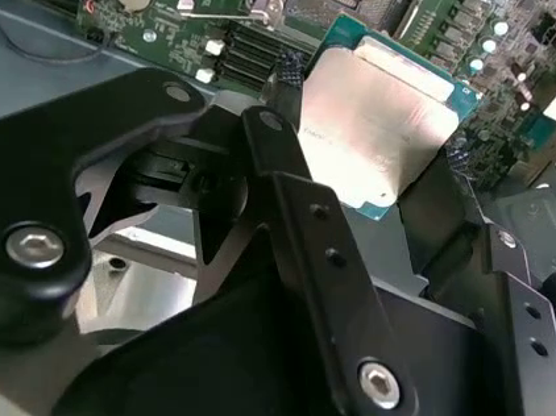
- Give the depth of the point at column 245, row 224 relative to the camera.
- about 9 centimetres
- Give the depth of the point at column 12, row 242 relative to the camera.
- about 6 centimetres
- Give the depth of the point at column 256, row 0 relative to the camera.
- about 30 centimetres
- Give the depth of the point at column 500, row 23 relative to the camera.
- about 29 centimetres
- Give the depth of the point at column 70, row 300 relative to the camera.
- about 7 centimetres
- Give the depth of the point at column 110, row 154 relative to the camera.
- about 9 centimetres
